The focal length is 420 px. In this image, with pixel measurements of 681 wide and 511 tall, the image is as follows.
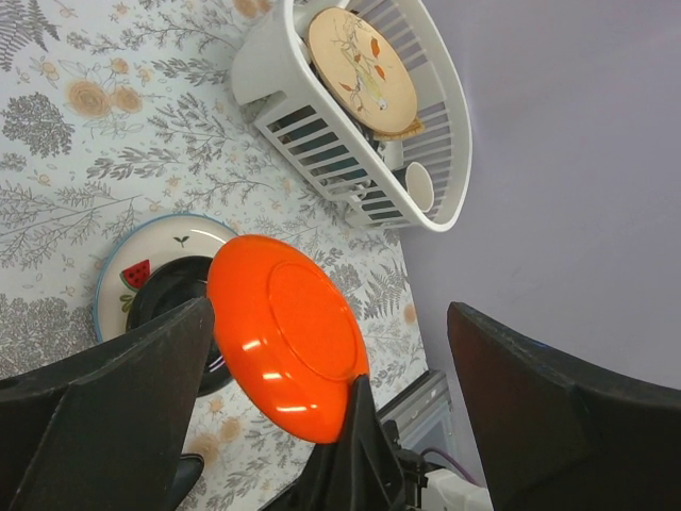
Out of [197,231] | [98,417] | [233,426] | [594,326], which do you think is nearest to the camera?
[98,417]

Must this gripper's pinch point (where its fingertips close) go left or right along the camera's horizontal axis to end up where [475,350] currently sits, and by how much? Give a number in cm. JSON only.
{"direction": "right", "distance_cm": 4.3}

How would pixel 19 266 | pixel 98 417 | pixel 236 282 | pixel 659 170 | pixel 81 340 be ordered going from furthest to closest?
pixel 659 170 → pixel 81 340 → pixel 19 266 → pixel 236 282 → pixel 98 417

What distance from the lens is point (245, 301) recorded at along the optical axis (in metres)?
0.24

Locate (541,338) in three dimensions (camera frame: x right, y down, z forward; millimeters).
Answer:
(362, 136, 719)

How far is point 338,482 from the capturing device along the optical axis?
0.785ft

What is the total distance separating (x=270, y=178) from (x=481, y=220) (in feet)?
1.28

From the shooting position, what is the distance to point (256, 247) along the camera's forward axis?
0.914 feet

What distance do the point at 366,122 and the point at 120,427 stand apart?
1.676ft

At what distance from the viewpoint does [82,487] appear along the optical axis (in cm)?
7.5

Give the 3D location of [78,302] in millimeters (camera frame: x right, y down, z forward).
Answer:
(-251, 43, 409)

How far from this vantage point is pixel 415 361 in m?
0.82

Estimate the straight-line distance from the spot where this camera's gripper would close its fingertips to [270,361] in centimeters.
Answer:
9.7

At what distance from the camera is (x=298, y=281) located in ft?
0.95

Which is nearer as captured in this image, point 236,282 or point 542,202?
point 236,282

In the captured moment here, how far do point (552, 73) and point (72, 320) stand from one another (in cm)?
72.0

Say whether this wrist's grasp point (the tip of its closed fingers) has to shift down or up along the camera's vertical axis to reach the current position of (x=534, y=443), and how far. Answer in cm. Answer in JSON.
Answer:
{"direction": "down", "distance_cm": 2.0}

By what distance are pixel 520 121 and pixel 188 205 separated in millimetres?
535

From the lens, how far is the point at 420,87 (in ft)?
2.44

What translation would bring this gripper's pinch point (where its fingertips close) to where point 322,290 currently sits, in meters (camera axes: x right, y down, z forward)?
(-0.005, 0.005, 0.159)

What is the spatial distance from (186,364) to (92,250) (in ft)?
1.19

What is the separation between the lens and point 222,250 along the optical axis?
10.46 inches

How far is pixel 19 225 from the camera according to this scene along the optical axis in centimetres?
38.1

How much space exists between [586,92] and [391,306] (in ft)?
1.50

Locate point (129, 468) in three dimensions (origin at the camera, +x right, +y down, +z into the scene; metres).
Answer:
(-0.044, 0.046, 0.090)

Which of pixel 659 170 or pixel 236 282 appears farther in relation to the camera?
pixel 659 170
